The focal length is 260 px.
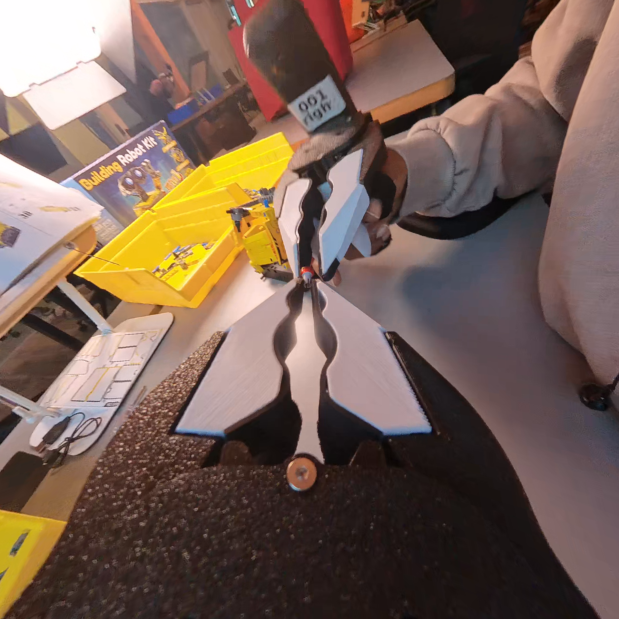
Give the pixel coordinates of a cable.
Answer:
[57,433]

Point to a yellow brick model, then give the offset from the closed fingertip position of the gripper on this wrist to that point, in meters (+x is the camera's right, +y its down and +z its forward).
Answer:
(261, 244), offset (-0.062, -0.069, 0.182)

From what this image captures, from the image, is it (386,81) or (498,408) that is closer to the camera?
(498,408)

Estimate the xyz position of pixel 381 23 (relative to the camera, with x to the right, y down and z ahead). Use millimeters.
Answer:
(634, -2519, 2284)

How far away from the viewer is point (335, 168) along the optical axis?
0.188m

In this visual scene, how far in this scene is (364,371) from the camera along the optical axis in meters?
0.081

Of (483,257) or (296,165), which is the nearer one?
(296,165)

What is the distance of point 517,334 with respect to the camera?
208mm

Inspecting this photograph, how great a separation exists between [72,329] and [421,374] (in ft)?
10.413

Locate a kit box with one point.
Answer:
(134, 181)

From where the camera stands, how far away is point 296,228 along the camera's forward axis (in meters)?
0.173

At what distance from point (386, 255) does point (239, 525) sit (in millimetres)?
326

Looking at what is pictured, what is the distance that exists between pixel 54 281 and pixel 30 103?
1.501ft

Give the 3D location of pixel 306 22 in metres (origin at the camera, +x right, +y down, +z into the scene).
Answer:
(-0.002, -0.178, 0.161)

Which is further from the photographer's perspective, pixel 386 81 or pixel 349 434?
pixel 386 81

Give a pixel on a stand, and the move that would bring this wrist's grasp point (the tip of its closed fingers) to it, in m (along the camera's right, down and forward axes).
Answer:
(87, 307), offset (-0.349, 0.011, 0.256)

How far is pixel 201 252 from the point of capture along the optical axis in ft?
1.763

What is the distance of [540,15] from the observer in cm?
215.3

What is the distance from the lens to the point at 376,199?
188 mm

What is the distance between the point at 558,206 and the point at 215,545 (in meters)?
0.253

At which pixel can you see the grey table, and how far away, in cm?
(435, 301), 25.9 cm

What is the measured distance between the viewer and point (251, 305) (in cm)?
38.1
